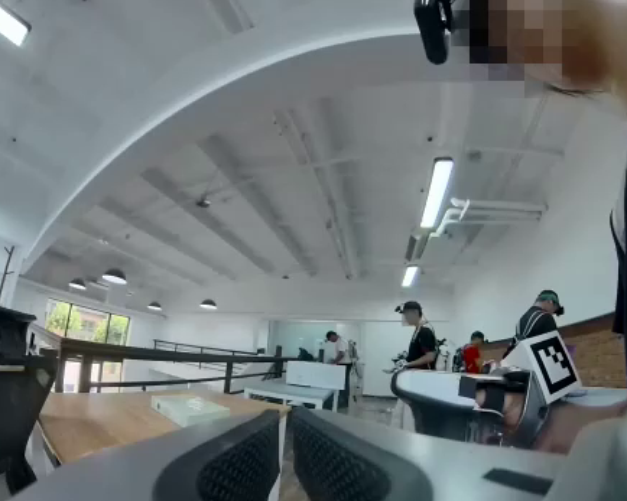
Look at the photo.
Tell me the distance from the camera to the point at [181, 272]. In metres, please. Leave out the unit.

6.92

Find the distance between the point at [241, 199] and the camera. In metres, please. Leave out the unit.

4.13

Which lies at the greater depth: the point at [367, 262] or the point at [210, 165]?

point at [367, 262]

